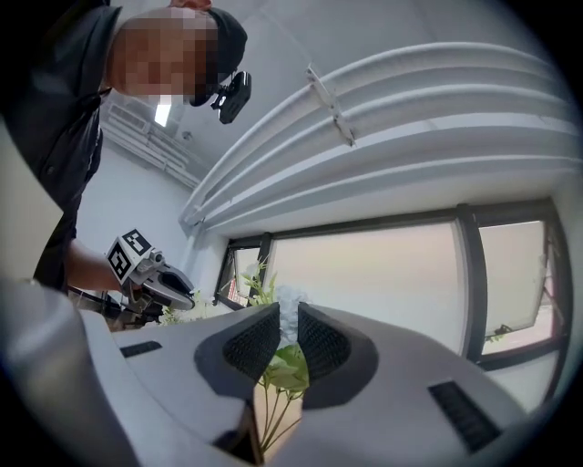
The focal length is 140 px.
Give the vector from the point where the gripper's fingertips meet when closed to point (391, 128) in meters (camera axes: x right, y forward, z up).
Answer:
(0.458, 0.342, 0.541)

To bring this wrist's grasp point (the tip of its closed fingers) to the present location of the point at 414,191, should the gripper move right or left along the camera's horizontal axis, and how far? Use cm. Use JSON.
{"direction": "right", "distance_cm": 60.7}

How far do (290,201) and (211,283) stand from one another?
1613mm

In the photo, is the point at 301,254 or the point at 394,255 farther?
the point at 301,254

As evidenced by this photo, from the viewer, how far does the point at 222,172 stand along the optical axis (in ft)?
3.09

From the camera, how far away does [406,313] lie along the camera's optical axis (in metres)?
0.57

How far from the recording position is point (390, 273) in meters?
0.70

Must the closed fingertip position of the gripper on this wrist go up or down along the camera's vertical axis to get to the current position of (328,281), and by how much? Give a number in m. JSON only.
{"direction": "down", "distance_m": 0.270}

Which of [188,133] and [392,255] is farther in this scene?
[188,133]

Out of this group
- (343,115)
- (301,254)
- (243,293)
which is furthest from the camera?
(243,293)

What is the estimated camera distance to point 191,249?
204.4 cm

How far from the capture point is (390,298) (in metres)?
0.65

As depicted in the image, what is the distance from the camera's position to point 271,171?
88.8 cm

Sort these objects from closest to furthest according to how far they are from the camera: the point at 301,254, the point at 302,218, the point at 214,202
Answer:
the point at 302,218 < the point at 301,254 < the point at 214,202

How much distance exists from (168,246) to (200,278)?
97.9 cm

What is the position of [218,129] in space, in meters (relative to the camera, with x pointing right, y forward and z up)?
(-1.004, 1.477, 1.444)

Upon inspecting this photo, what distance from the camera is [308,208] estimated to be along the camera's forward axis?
2.889 feet

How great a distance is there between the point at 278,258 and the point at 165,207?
2227 mm

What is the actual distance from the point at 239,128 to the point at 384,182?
5.891 feet

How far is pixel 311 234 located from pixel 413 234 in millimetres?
740

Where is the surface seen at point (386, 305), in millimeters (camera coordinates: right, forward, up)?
(546, 653, -399)

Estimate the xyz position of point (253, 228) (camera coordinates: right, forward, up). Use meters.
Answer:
(-0.398, 1.408, 0.076)

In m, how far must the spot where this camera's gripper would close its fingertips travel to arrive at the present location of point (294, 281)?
1.05

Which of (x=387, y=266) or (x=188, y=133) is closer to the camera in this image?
(x=387, y=266)

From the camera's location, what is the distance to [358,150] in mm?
616

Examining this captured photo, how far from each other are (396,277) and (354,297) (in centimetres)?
28.2

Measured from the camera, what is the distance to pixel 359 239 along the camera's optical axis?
0.90 metres
